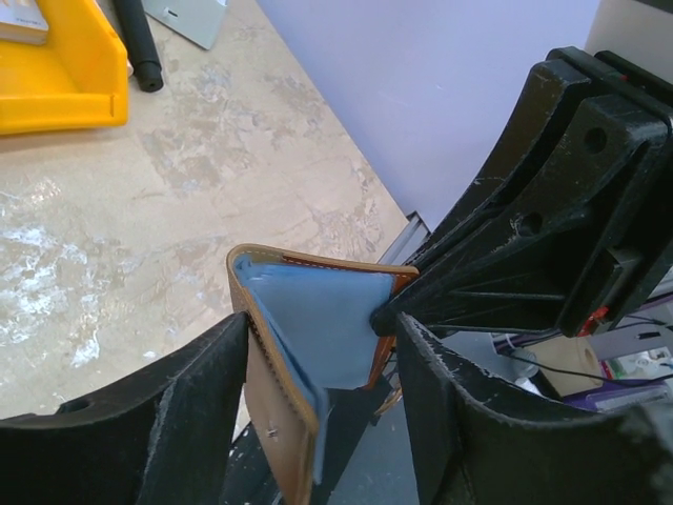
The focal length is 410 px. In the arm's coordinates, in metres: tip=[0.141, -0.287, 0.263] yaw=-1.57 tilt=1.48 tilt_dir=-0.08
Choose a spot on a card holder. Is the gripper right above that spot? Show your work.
Card holder: pixel (309, 305)
Going straight down, the gripper lands at: (103, 432)
Offset right in the picture ≈ 0.005 m
Offset up in the picture ≈ 0.015 m
Picture right, in the arm's axes = (cos(yaw), sin(yaw)) = (cos(-1.57), sin(-1.57)) = (0.001, -1.000)
Picture up, in the arm's axes = (-sin(yaw), cos(yaw)) = (1.000, 0.001)
Move = offset right × picture right + offset up × picture up = 0.005 × (0.001, -1.000) + 0.015 × (1.000, 0.001) = (0.015, -0.005) m
Target = tip + move = (0.141, -0.287) + (0.015, -0.005) = (0.156, -0.292) m
Distance to move = √(0.015² + (-0.005)²) = 0.016 m
Lined up (within 0.02 m)? 0.016 < 0.02, so yes
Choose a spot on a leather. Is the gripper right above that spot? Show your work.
Leather: pixel (286, 421)
Going straight down, the gripper lands at: (103, 432)
Offset right in the picture ≈ -0.004 m
Offset up in the picture ≈ -0.032 m, ignoring height (the point only appears above the landing spot because of the viewpoint)
Picture right, in the arm's axes = (cos(yaw), sin(yaw)) = (cos(-1.57), sin(-1.57)) = (0.001, -1.000)
Picture up, in the arm's axes = (-sin(yaw), cos(yaw)) = (1.000, 0.001)
Move = offset right × picture right + offset up × picture up = -0.004 × (0.001, -1.000) + (-0.032) × (1.000, 0.001) = (-0.032, 0.004) m
Target = tip + move = (0.141, -0.287) + (-0.032, 0.004) = (0.109, -0.283) m
Distance to move = √((-0.032)² + 0.004²) = 0.032 m
Lined up (within 0.02 m)? 0.032 ≥ 0.02, so no
